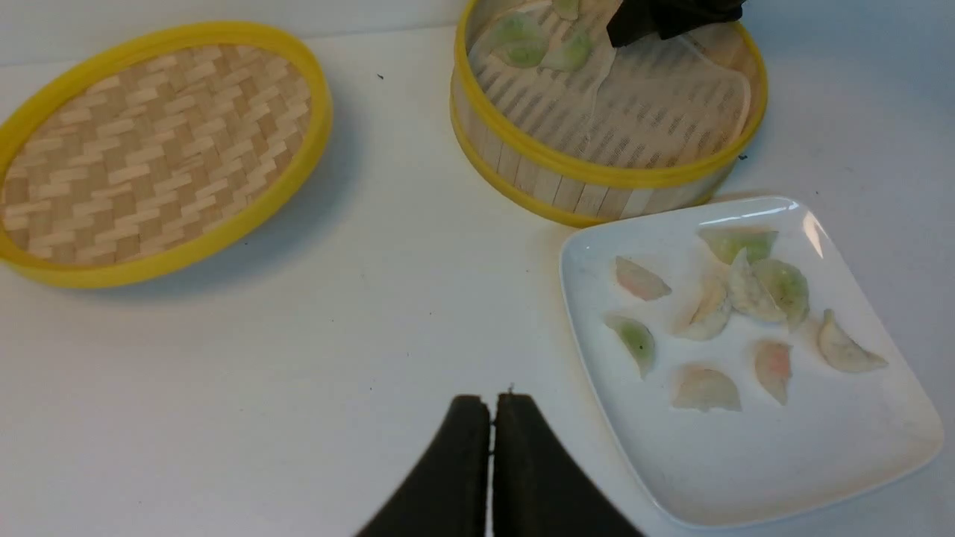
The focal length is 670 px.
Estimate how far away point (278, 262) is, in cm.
50.6
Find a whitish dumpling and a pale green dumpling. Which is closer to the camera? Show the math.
Whitish dumpling: pixel (707, 390), depth ≈ 48.3 cm
Pale green dumpling: pixel (565, 58), depth ≈ 60.8 cm
Comparison: 48.3 < 60.8
Answer: whitish dumpling
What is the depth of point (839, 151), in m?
0.64
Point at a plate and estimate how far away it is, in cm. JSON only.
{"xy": [764, 463], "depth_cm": 46.4}
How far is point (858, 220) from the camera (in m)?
0.60
